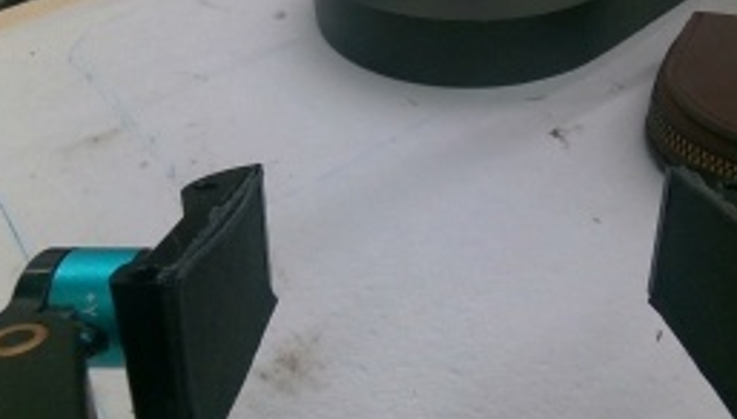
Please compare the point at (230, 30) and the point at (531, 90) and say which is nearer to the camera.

the point at (531, 90)

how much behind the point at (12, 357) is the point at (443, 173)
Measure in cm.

about 15.0 centimeters

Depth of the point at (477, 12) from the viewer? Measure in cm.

about 29.1 centimeters

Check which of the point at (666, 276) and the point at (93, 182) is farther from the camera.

the point at (93, 182)

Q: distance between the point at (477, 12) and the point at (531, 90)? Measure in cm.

about 6.5 centimeters

